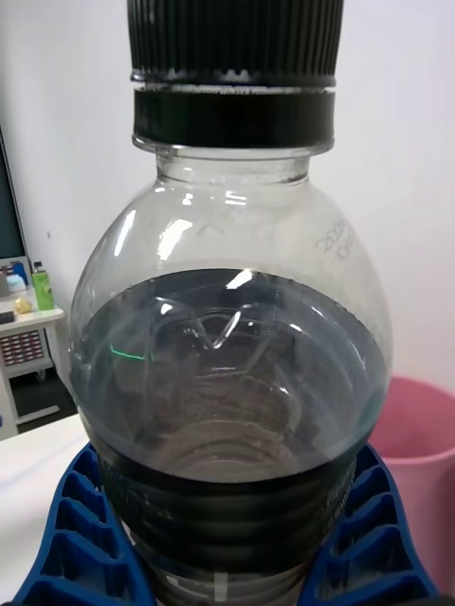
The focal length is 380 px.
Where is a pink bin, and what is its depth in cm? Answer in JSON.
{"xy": [416, 432], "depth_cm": 40.6}
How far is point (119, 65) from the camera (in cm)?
86.1
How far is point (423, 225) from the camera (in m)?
0.379
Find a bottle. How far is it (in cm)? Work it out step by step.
Location: (42, 285)
Edge pixels: (37, 261), (46, 310)
Span in the image = √((46 - 37)² + (310 - 261)²) = 50 px
Actual span ≈ 20.8 cm
Depth = focal length · actual span / span in the image = 380 · 20.8 / 50 = 158.1 cm
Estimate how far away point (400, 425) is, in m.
0.420
